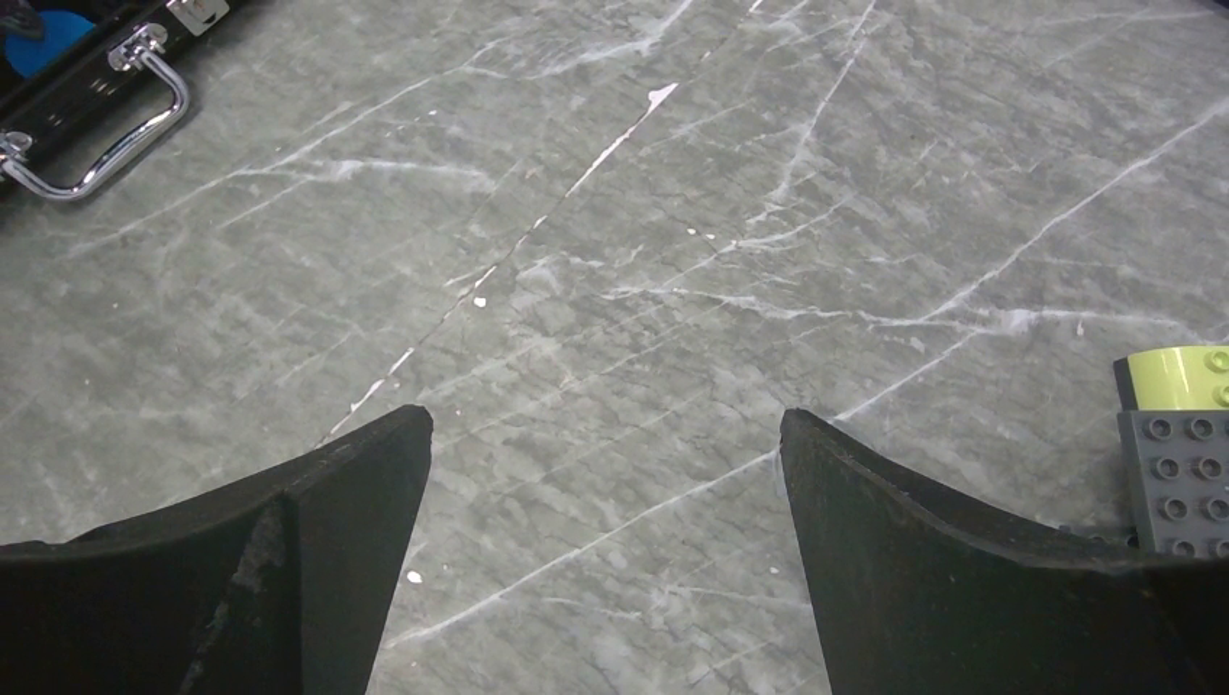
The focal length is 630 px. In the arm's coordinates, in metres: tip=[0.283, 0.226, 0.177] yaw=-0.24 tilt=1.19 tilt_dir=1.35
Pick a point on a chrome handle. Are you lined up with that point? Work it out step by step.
Chrome handle: at (134, 57)
Going straight down, the gripper lands at: (634, 490)
Error right in the picture ≈ -0.286 m
Error up in the picture ≈ 0.243 m
Picture right, in the arm's axes = (cos(yaw), sin(yaw)) = (cos(-0.24), sin(-0.24)) = (0.971, -0.238)
Picture up, in the arm's axes = (-sin(yaw), cos(yaw)) = (0.238, 0.971)
Move = error right × picture right + error up × picture up = -0.286 × (0.971, -0.238) + 0.243 × (0.238, 0.971) = (-0.220, 0.304) m
New position = tip + move = (0.283, 0.226) + (-0.220, 0.304) = (0.063, 0.530) m
Distance to move = √((-0.220)² + 0.304²) = 0.375 m
Lined up (within 0.02 m)? 0.375 ≥ 0.02, so no
